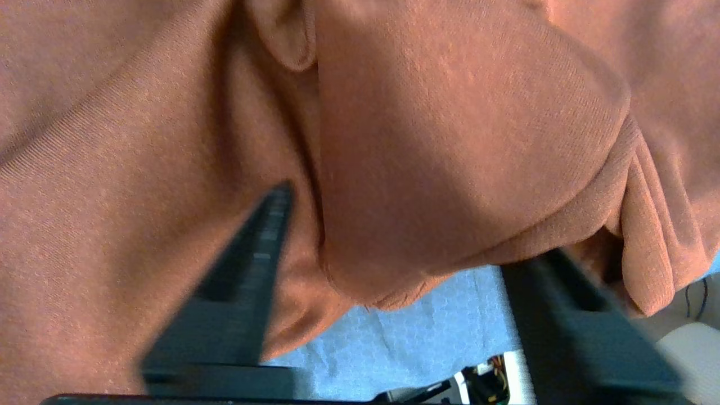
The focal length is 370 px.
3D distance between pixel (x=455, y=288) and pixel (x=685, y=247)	101 millimetres
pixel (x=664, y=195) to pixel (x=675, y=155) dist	22 millimetres
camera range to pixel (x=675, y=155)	162 millimetres
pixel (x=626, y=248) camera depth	153 millimetres
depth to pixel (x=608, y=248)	164 millimetres
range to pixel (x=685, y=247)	160 millimetres
